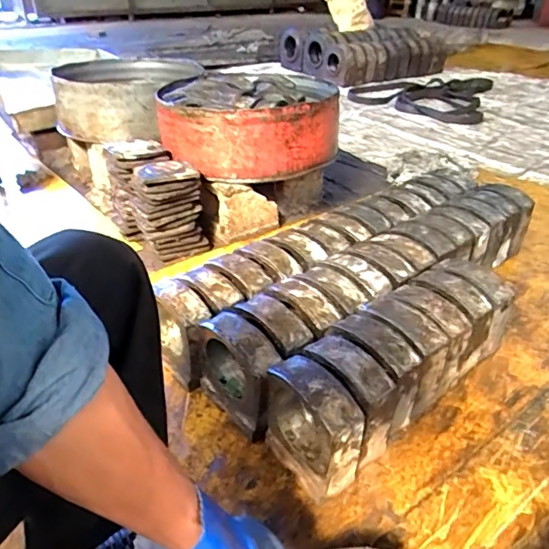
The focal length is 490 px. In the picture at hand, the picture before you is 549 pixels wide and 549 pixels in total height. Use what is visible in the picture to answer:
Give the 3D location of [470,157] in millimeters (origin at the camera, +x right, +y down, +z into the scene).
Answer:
(762, -455, 1903)

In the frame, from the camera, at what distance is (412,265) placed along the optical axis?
1.02 metres

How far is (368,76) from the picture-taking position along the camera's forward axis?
2.59 metres

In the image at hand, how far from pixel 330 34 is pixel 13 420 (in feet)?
8.46

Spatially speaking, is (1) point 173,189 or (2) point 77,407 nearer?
(2) point 77,407

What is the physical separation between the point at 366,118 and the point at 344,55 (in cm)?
45.3

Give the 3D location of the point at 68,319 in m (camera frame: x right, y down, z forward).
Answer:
(-0.147, 0.032, 0.348)

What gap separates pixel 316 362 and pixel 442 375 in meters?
0.27

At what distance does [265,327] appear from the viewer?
859 millimetres

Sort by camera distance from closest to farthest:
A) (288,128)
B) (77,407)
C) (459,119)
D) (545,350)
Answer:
(77,407), (545,350), (288,128), (459,119)

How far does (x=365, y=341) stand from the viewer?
2.683 feet

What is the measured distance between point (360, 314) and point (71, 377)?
2.092 feet

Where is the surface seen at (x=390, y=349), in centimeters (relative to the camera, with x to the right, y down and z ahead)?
(19.2, 12.3, 80.7)

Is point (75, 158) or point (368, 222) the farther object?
point (75, 158)

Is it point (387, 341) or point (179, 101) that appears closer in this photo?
point (387, 341)

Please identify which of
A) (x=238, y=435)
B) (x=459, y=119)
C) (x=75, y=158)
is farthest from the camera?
(x=459, y=119)

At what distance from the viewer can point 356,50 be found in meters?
2.48

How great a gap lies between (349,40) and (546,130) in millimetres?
1026

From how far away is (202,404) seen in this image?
0.96 m

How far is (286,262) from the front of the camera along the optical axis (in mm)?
1028

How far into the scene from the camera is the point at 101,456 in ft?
1.25

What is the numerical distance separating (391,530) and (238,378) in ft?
1.19

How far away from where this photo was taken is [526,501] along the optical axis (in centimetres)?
77.1
